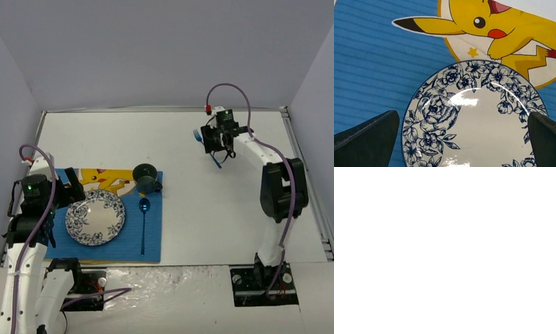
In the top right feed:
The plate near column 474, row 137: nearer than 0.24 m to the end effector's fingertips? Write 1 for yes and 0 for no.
1
